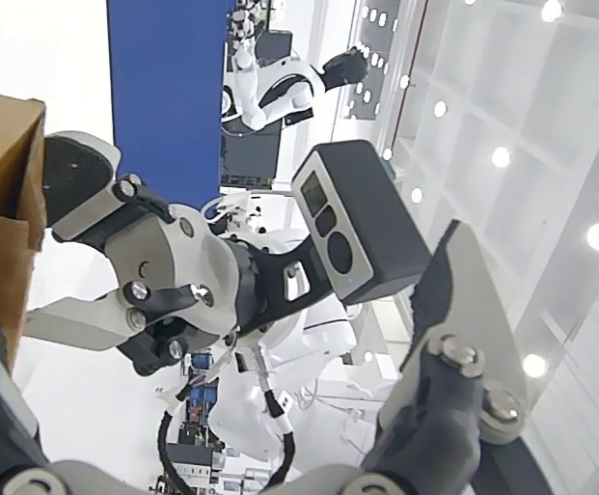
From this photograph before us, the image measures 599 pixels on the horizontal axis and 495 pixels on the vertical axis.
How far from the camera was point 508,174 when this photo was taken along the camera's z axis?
6.038 meters

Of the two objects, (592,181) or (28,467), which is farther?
(592,181)

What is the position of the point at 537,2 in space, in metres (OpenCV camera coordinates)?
(2.714, -2.791, 5.527)

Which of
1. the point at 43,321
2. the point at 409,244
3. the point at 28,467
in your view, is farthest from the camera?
the point at 409,244

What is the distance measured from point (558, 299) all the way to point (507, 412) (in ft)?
20.251

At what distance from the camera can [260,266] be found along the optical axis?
281 mm

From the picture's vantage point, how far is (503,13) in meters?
5.907

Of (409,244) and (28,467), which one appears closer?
(28,467)

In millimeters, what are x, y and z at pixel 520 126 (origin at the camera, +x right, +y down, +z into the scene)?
(2523, -1402, 5761)

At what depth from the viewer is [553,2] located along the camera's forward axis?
5314 millimetres

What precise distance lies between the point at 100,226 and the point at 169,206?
37 mm

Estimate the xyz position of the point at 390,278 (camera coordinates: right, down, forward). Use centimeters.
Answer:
(3.4, 1.1, 18.8)

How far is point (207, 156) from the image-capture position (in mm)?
1143

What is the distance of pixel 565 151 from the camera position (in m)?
5.275

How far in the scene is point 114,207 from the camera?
21.6 centimetres

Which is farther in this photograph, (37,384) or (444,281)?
(37,384)

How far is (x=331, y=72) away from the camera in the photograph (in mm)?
2424

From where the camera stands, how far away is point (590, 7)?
4.973m

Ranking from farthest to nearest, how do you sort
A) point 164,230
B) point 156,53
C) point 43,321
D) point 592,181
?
1. point 592,181
2. point 156,53
3. point 164,230
4. point 43,321

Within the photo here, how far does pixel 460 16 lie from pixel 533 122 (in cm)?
204.6

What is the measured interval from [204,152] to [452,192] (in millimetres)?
6283

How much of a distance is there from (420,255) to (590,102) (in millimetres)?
5762

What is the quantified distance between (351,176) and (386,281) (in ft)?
0.154
